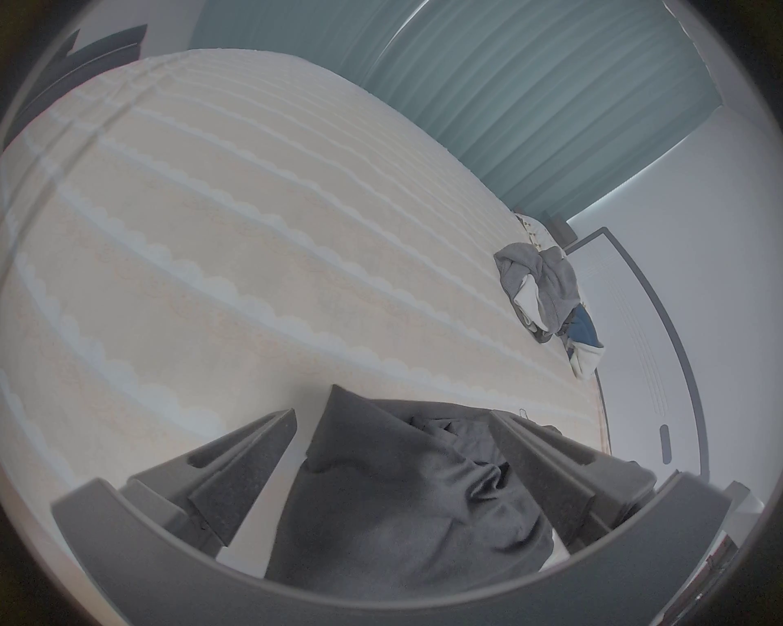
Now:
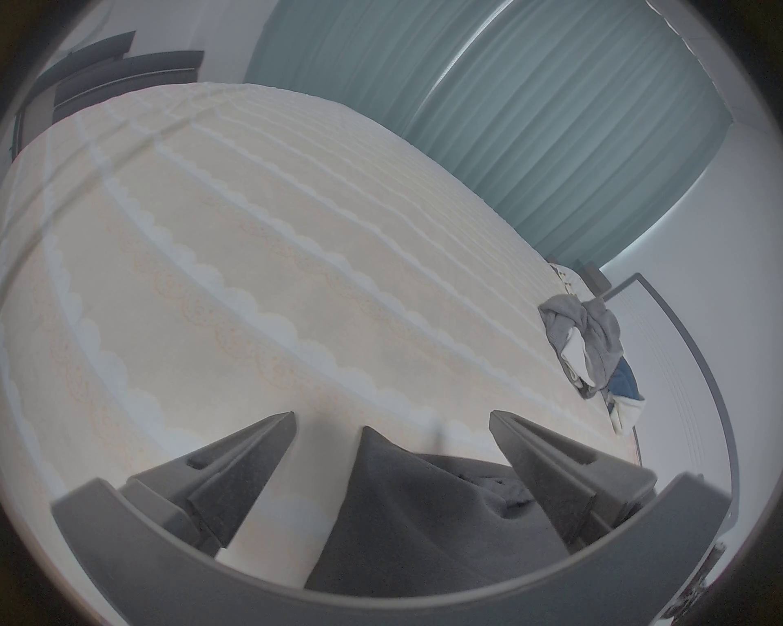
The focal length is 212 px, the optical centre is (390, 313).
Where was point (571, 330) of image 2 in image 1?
[526, 277]
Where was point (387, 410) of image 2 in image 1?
[322, 351]
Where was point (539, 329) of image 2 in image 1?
[492, 276]
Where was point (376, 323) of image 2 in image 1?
[311, 275]
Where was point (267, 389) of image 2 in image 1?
[216, 341]
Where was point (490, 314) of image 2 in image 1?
[436, 262]
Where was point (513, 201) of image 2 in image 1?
[480, 150]
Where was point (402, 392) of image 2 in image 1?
[337, 335]
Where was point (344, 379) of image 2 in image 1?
[282, 326]
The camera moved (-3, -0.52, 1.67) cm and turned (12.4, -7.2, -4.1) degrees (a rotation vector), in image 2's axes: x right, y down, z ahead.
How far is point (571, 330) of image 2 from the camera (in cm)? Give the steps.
Match in image 1: (526, 277)
Lens distortion: too large to triangulate
Estimated depth: about 34.1 cm
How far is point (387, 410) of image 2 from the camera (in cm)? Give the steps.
Match in image 1: (322, 351)
Lens distortion: small
Without the rotation = (322, 351) rotated by (-12.4, 7.2, 4.1) degrees = (343, 395)
Disparity in x = 343 - 387 = -44 px
Pixels from centre = 343 - 390 = -47 px
Depth = (focal length * move right - pixels from centre * move ahead) / disparity = (212 * (-3) - (-47) * 1.67) / (-44) = (-636 - (-78.49)) / (-44) = -557.51 / (-44) = 12.7 cm
